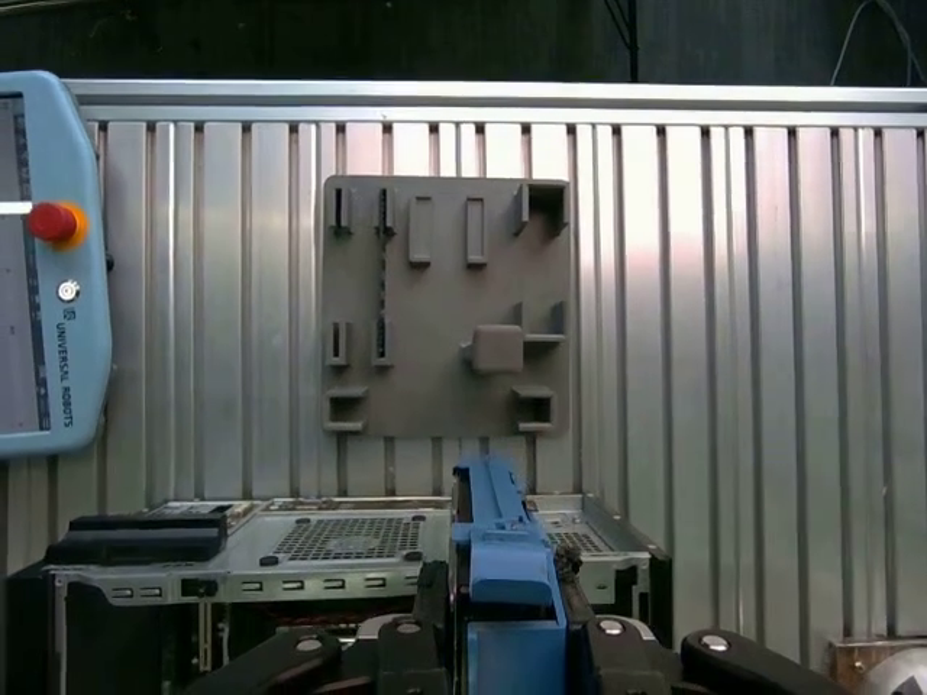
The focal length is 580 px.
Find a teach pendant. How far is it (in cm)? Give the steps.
Location: (45, 277)
Edge pixels: (56, 77), (56, 452)
Span in pixels = 452 - 77 = 375 px
Physical span: about 28.7 cm
Distance from the camera = focal length * physical span / span in pixels = 580 * 28.7 / 375 = 44.4 cm
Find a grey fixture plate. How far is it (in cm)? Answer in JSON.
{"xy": [442, 304], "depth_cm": 47.6}
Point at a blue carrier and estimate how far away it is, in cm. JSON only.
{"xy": [500, 549], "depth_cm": 13.1}
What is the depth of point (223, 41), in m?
1.292
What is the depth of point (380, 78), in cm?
130.3
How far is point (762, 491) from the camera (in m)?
0.496
